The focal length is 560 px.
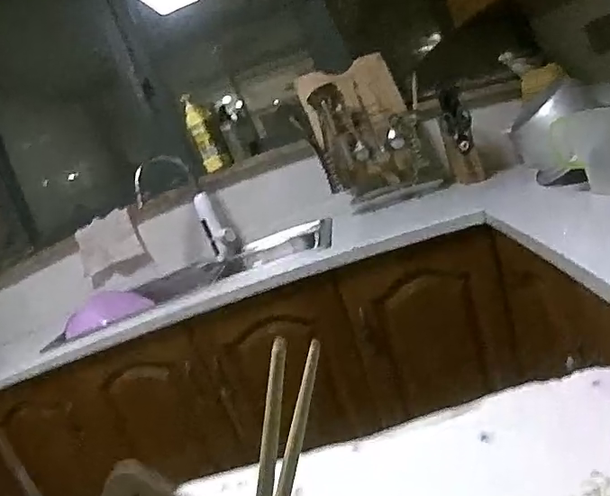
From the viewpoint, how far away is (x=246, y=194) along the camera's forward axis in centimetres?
172.7

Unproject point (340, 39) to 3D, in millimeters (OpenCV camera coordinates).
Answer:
(130, -712, 1784)

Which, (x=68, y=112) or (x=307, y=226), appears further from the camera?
(x=68, y=112)

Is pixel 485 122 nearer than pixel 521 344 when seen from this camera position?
No

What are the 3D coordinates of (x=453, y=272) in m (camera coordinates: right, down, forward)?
(0.324, 0.043, 1.194)

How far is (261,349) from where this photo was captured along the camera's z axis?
1250 mm

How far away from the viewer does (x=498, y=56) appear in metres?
1.744

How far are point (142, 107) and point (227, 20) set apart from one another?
0.427 metres

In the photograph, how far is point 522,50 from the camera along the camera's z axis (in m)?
1.733

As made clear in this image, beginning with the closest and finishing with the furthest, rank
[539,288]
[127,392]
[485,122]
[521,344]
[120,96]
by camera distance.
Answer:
[539,288] < [521,344] < [127,392] < [485,122] < [120,96]

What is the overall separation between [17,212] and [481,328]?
66.79 inches

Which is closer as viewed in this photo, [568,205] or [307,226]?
[568,205]

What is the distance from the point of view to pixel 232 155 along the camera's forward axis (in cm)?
175.1

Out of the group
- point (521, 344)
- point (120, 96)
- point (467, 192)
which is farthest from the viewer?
point (120, 96)

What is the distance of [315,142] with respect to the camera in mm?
1530

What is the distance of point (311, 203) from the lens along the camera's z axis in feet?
5.640

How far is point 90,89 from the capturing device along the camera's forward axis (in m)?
1.879

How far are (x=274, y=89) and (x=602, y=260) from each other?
1.380 m

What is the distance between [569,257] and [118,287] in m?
1.481

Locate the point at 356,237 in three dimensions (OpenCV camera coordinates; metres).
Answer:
(0.118, -0.026, 1.286)

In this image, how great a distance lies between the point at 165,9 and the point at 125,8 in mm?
148

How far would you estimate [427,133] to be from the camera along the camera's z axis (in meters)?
1.574

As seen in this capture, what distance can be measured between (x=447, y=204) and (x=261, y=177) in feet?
2.027
